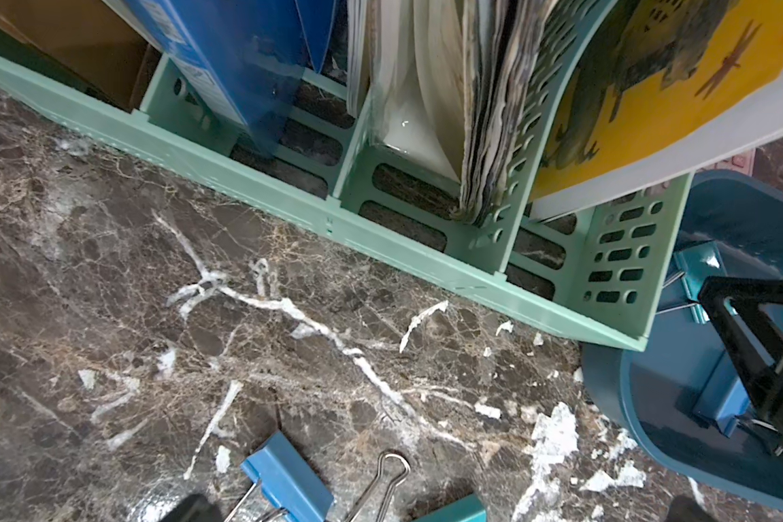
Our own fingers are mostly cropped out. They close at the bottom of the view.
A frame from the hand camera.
Query: How much does the wrist need to advance for the fingertips to be even with the blue clip at pixel (277, 469)?
Result: ~111 mm
Query: Identify whether the blue clip at pixel (277, 469) is left or right of the gripper in the image.
Result: Left
